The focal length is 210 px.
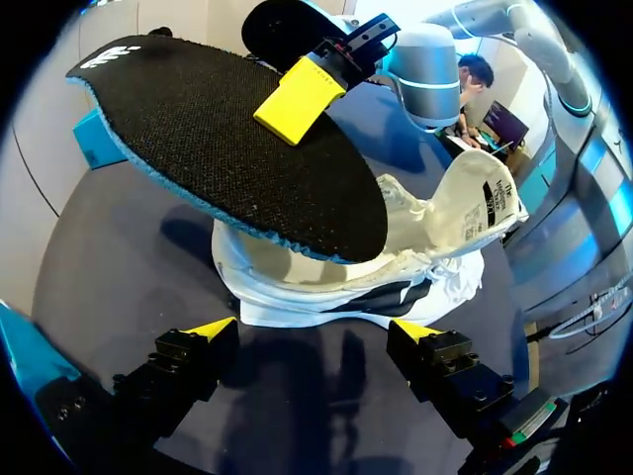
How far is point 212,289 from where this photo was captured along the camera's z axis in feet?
0.641

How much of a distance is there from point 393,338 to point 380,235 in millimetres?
64

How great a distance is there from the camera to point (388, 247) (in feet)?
0.678

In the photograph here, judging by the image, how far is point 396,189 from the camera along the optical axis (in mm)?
136

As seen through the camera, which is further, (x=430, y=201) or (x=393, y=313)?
(x=393, y=313)

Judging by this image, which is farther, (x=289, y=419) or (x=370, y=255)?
(x=289, y=419)

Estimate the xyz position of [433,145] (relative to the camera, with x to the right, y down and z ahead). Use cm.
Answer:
(31.5, -25.5, 44.7)

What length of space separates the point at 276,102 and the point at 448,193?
13.0 cm

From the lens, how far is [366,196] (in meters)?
0.095

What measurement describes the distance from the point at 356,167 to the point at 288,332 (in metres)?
0.157

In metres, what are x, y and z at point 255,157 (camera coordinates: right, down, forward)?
(-0.018, -0.026, 0.059)

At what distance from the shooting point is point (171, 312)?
17.3 centimetres

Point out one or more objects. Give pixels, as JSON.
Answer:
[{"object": "shoe", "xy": [395, 257]}]

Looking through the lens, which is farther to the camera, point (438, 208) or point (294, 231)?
point (438, 208)

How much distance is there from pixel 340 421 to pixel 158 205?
35.0cm

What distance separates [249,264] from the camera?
0.117 metres

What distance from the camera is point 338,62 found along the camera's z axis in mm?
88

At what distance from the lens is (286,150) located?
0.228ft
